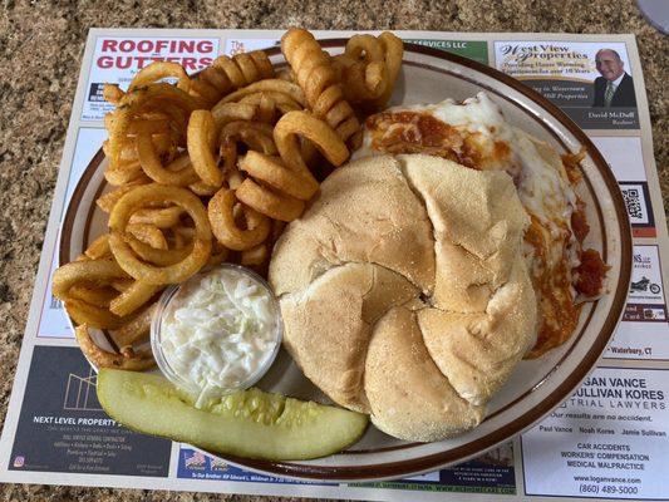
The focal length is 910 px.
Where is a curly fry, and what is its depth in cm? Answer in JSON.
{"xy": [320, 83], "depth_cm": 48.9}
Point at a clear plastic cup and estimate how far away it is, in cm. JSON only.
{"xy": [166, 309], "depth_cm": 48.4}
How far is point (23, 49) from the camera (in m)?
0.64
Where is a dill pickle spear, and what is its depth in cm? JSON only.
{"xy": [229, 419], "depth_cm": 46.9}
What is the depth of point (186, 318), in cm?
47.3
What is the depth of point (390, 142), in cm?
50.0
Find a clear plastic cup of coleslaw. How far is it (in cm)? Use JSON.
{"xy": [216, 331], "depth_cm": 47.1}
